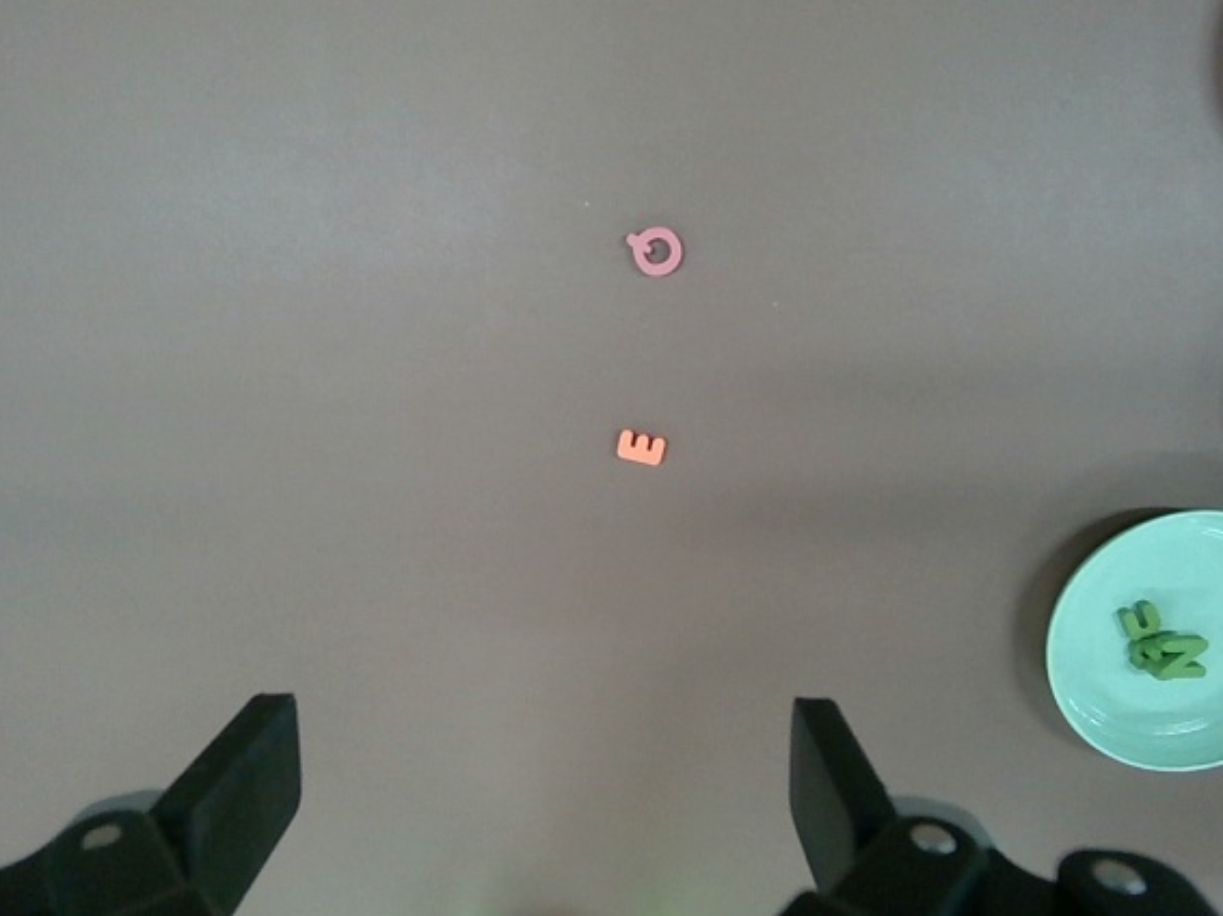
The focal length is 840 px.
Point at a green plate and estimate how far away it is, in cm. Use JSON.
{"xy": [1202, 564], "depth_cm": 60.2}
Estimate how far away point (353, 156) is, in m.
0.58
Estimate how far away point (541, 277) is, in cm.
58.7
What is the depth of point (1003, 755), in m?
0.64
